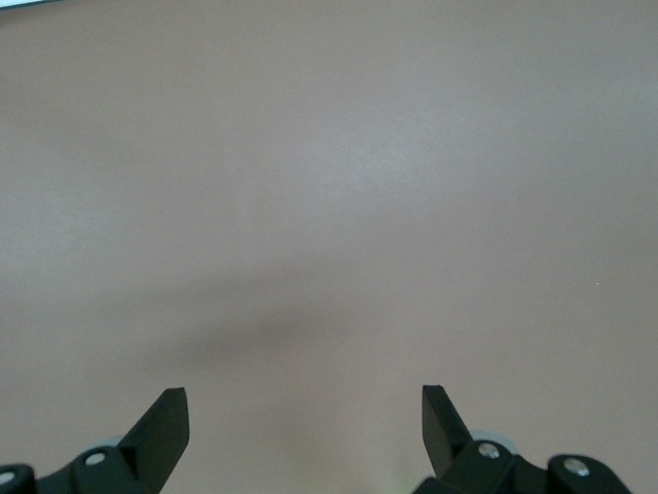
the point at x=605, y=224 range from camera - 64.8 centimetres
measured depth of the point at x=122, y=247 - 64.7 centimetres
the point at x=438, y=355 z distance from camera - 67.5 centimetres
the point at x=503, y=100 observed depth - 62.3 centimetres
